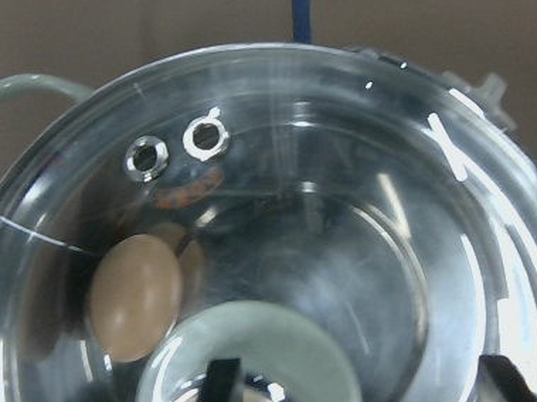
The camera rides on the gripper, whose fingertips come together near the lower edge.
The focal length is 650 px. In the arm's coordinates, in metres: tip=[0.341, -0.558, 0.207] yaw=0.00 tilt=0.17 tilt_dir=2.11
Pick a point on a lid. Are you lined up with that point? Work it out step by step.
Lid: at (332, 186)
Where the gripper would land: (365, 294)
Offset right in the image ≈ -0.014 m
Offset up in the image ≈ 0.052 m
Image right, in the arm's axes = (cos(yaw), sin(yaw)) = (cos(0.00), sin(0.00)) = (1.000, 0.000)
Image up, in the arm's axes = (-sin(yaw), cos(yaw)) = (0.000, 1.000)
Move = offset right · image right + offset up · image up = -0.014 · (1.000, 0.000) + 0.052 · (0.000, 1.000) = (-0.014, 0.052) m
New position = tip + move = (0.341, -0.558) + (-0.014, 0.052) = (0.327, -0.506) m
Length of the move = √((-0.014)² + 0.052²) = 0.054 m
Lined up (within 0.02 m)? 0.054 ≥ 0.02, so no
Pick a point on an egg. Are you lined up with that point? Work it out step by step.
Egg: at (138, 282)
Where the gripper would land: (365, 294)
Offset right in the image ≈ -0.103 m
Offset up in the image ≈ 0.009 m
Image right, in the arm's axes = (cos(yaw), sin(yaw)) = (cos(0.00), sin(0.00)) = (1.000, 0.000)
Image up, in the arm's axes = (-sin(yaw), cos(yaw)) = (0.000, 1.000)
Move = offset right · image right + offset up · image up = -0.103 · (1.000, 0.000) + 0.009 · (0.000, 1.000) = (-0.103, 0.009) m
New position = tip + move = (0.341, -0.558) + (-0.103, 0.009) = (0.238, -0.549) m
Length of the move = √((-0.103)² + 0.009²) = 0.103 m
Lined up (within 0.02 m)? 0.103 ≥ 0.02, so no
